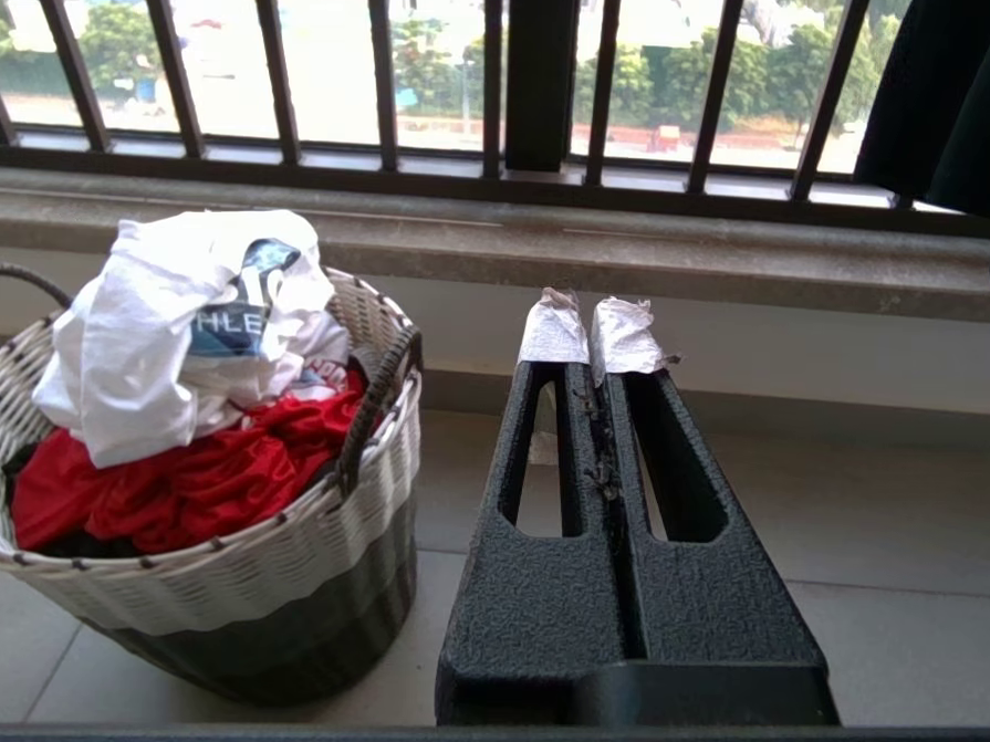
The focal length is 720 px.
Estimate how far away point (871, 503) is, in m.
0.92
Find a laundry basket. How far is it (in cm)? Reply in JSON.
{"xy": [263, 613], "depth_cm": 54.8}
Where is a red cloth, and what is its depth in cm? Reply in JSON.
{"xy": [170, 500], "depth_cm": 48.6}
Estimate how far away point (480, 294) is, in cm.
92.5
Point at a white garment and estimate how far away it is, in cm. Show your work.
Position in the image: (199, 331)
Endpoints: (143, 223), (211, 431)
Span in pixels = sqrt((211 - 143)**2 + (431 - 223)**2) = 219 px
Physical span ~ 15.5 cm
Depth = focal length * physical span / span in pixels = 720 * 15.5 / 219 = 51.0 cm
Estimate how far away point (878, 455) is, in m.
0.98
